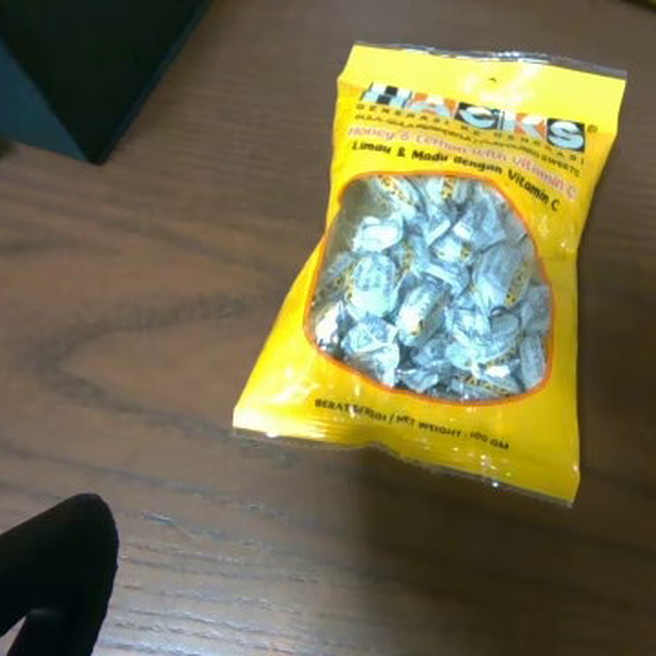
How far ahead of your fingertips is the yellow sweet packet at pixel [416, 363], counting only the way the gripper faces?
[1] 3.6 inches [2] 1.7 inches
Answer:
1
